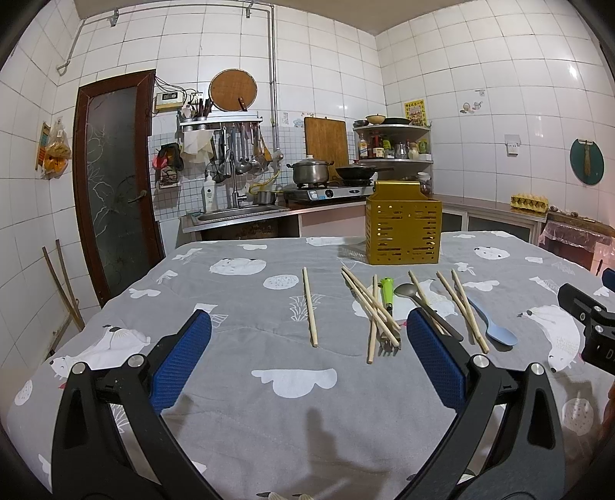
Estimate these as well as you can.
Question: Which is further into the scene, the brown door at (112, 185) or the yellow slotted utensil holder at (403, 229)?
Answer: the brown door

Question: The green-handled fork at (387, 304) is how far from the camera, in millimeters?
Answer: approx. 309 mm

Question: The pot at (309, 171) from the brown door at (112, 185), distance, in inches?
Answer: approx. 55.2 in

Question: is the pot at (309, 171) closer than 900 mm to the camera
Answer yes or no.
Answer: no

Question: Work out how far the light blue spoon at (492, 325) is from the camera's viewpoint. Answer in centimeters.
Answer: approx. 22.2 cm

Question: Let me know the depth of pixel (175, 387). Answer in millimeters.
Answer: approx. 66 mm

